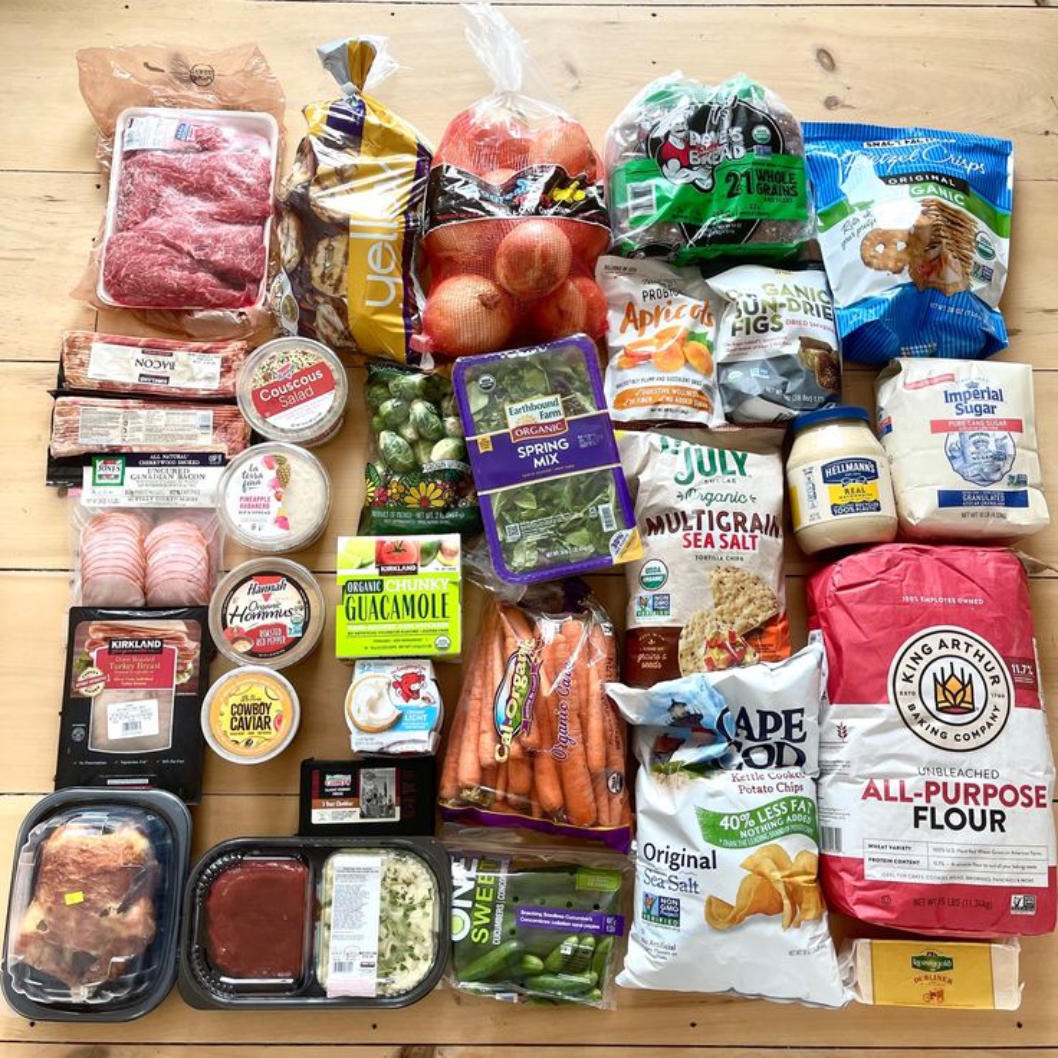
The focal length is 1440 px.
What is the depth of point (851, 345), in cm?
179.9
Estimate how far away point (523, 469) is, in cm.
170.5
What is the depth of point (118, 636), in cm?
171.1
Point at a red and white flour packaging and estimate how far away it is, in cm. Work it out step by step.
Position in the image: (935, 742)
Edge pixels: (912, 546), (955, 935)
Apparent span = √((955 - 912)² + (935 - 546)²) = 391 px
Real span ≈ 44.1 cm
Depth = focal length × real span / apparent span = 1440 × 44.1 / 391 = 162.4 cm
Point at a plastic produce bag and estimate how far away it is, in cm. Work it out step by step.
Position in the image: (354, 213)
Edge pixels: (348, 348), (360, 38)
Apparent span = √((360 - 348)² + (348 - 38)²) = 310 px
Real span ≈ 37.8 cm
Depth = focal length × real span / apparent span = 1440 × 37.8 / 310 = 175.6 cm
